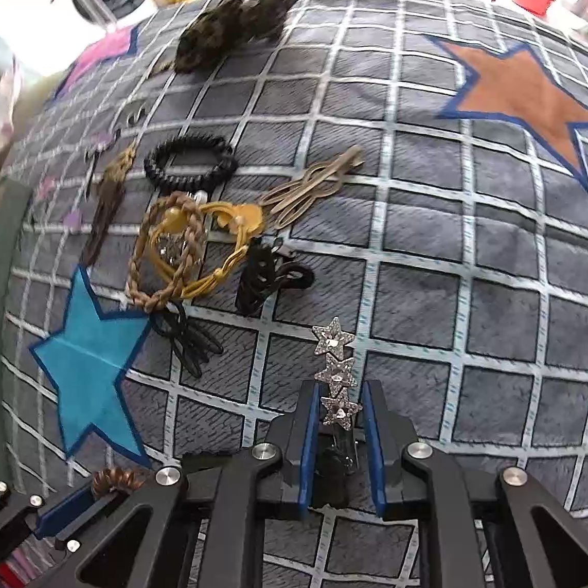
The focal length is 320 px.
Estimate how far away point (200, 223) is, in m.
0.133
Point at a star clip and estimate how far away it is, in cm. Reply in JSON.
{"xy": [331, 338], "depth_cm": 13.0}
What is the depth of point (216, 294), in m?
0.144
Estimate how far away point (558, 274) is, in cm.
13.3
